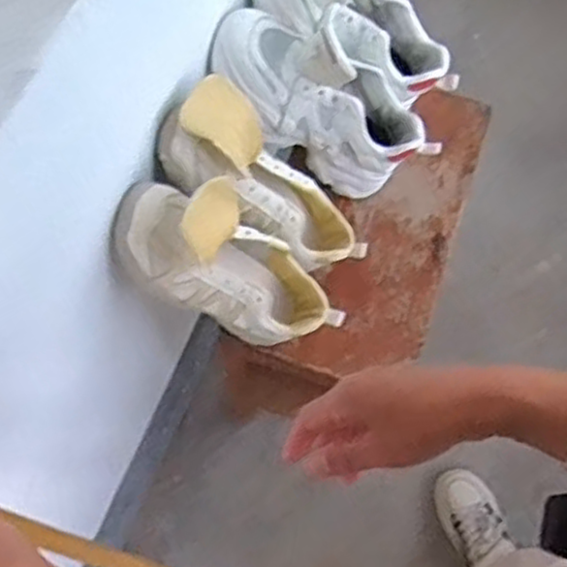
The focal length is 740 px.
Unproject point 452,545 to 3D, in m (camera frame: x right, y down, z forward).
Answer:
(0.266, 0.412, 1.171)

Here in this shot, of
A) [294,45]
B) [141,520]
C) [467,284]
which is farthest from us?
[467,284]

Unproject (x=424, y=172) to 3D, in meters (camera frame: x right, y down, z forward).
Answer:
(0.165, -0.131, 0.862)

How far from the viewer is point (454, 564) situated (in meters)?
1.169

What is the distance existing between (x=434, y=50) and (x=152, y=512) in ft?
2.711

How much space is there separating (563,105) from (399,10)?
0.785 metres

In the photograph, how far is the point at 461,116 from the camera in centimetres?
89.5

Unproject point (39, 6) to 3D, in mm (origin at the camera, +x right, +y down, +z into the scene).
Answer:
(-154, -175, 464)

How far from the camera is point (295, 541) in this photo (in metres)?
1.228

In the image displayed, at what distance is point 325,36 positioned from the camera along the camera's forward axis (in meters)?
0.659

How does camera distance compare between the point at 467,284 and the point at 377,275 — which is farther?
the point at 467,284

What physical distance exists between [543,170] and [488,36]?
295mm

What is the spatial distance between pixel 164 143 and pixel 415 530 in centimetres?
81.1

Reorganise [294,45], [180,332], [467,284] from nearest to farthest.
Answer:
[294,45], [180,332], [467,284]

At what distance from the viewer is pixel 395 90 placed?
2.602ft

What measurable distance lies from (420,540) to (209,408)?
0.408 m

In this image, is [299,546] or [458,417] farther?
[299,546]

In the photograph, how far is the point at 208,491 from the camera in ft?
4.105

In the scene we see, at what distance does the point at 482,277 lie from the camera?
1.381 metres

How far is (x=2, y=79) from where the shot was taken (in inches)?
17.50

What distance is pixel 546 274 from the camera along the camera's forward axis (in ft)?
4.478

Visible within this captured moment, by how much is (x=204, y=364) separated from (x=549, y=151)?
31.50 inches

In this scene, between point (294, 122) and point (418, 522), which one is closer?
point (294, 122)
